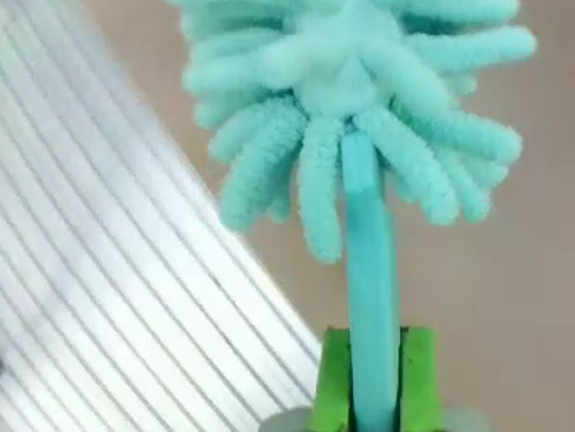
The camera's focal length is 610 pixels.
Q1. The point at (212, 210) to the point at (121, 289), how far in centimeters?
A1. 13.0

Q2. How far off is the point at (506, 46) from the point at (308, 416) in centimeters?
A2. 8.0

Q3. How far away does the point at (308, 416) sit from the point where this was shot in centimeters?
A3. 11.5

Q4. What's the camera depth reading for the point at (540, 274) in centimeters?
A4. 43.8

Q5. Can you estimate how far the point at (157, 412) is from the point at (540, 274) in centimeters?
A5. 42.1

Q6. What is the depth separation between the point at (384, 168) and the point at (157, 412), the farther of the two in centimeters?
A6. 51.6

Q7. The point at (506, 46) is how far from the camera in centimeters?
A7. 10.1

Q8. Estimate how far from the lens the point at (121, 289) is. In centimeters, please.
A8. 61.5

